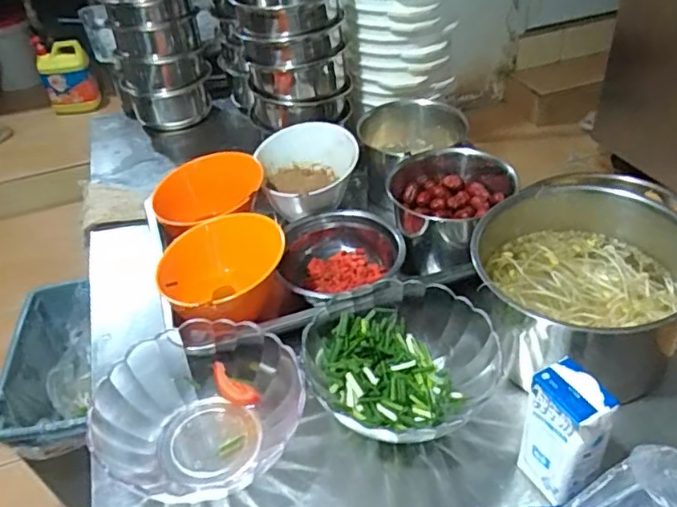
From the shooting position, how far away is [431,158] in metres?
0.831

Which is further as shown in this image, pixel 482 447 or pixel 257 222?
pixel 257 222

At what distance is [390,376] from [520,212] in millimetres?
243

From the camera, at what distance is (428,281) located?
69.9cm

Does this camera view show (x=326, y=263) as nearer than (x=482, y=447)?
No

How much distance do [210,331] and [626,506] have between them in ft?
1.384

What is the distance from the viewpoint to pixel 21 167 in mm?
2595

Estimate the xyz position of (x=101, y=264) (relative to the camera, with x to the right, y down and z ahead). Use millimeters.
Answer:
(-383, 17, 975)

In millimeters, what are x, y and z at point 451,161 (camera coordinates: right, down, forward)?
(153, -125, 821)

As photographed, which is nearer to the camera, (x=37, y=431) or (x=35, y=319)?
(x=37, y=431)

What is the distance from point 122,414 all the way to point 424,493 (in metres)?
0.305

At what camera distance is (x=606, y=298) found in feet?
2.109

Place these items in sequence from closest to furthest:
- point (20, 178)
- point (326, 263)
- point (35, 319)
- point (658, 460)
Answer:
point (658, 460), point (326, 263), point (35, 319), point (20, 178)

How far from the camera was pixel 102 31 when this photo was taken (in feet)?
8.099

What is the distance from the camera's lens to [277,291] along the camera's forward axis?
74.1 cm

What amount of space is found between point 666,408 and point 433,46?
62.8 cm

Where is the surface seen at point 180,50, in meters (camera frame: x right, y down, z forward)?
(-0.603, -0.775, 2.310)

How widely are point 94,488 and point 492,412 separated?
15.70 inches

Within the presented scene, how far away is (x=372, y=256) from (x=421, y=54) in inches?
14.08

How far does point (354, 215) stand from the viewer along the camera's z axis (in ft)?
2.684

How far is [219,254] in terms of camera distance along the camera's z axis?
0.730 m

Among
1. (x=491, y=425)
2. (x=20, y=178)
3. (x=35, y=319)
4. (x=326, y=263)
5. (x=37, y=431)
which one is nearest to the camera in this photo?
(x=491, y=425)

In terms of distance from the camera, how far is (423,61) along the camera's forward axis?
95.3 centimetres
